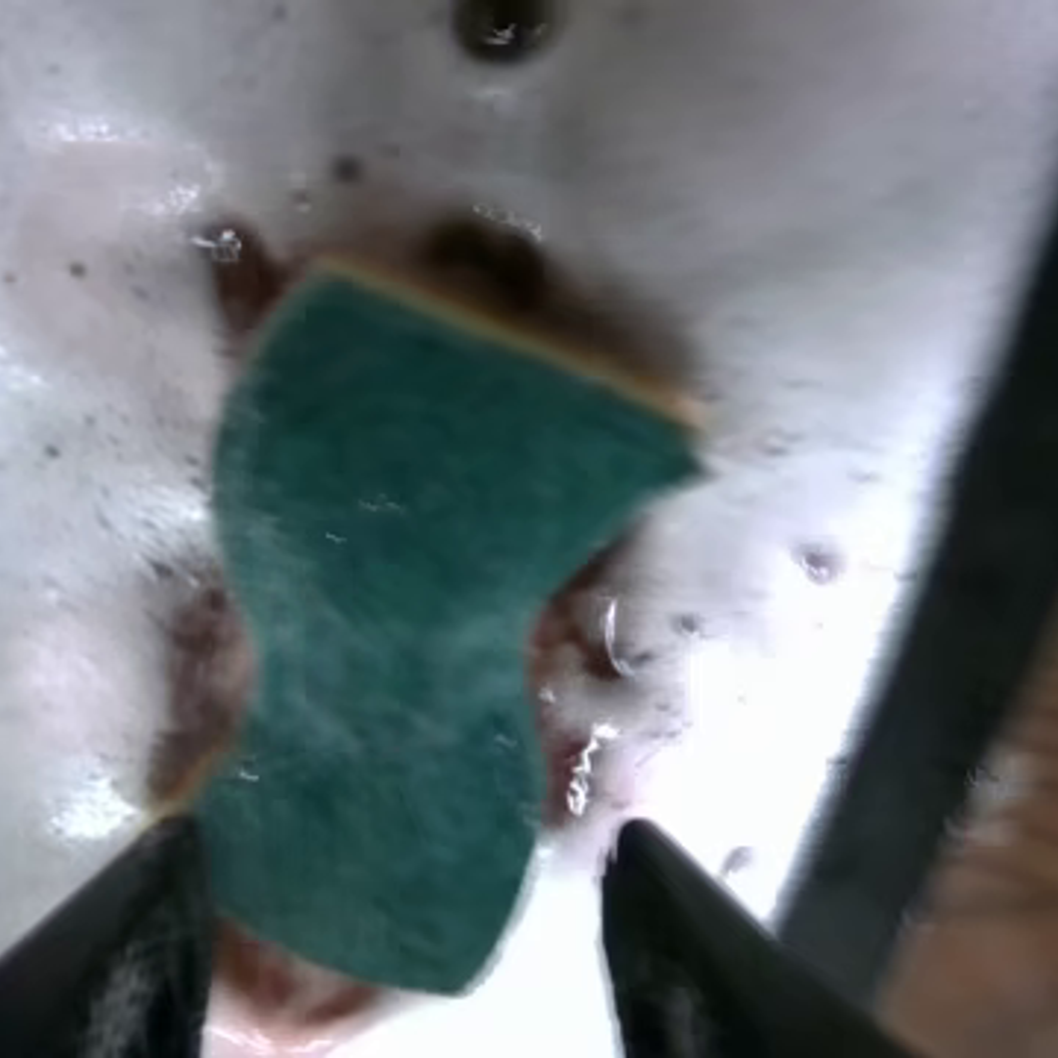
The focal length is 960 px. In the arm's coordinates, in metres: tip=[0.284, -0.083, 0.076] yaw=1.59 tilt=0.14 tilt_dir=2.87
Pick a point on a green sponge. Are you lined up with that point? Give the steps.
Green sponge: pixel (442, 454)
Where the gripper would land: (386, 625)
Error right in the picture ~ 0.009 m
Error up in the picture ~ 0.028 m
Picture right, in the arm's axes = (cos(yaw), sin(yaw)) = (cos(1.59), sin(1.59)) = (-0.019, 1.000)
Picture up, in the arm's axes = (-sin(yaw), cos(yaw)) = (-1.000, -0.019)
Move = error right * picture right + error up * picture up = 0.009 * (-0.019, 1.000) + 0.028 * (-1.000, -0.019) = (-0.028, 0.008) m
Target = tip + move = (0.284, -0.083) + (-0.028, 0.008) = (0.256, -0.075) m
Distance to move = sqrt((-0.028)**2 + 0.008**2) = 0.029 m
Lined up (within 0.02 m)? 0.029 >= 0.02, so no
